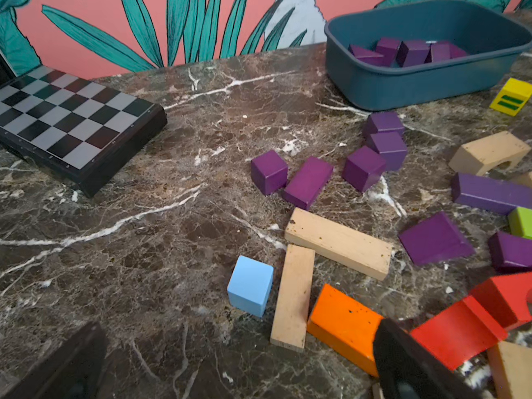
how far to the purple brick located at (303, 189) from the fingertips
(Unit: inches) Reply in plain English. Straight-line range from the fingertips to the purple brick located at (303, 189): 8.0 inches.
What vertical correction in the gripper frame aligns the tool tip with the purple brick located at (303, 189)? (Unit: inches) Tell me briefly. It's 1.9 inches down.
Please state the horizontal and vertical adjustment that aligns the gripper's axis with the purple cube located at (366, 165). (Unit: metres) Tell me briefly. It's 0.129 metres to the right and 0.026 metres down.
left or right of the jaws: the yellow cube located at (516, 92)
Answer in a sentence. Relative to the gripper, the yellow cube located at (516, 92) is on the right.
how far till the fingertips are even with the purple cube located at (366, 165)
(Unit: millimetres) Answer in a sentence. Measured along the approach axis, the fingertips are short of the purple cube located at (366, 165) by 190 millimetres.
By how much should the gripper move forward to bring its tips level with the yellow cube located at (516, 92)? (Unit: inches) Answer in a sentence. Along the gripper's pointing direction, the yellow cube located at (516, 92) lies ahead of the fingertips by 11.1 inches.
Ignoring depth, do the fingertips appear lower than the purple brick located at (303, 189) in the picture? Yes.
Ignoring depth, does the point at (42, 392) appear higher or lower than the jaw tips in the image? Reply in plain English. The point at (42, 392) is lower in the image.
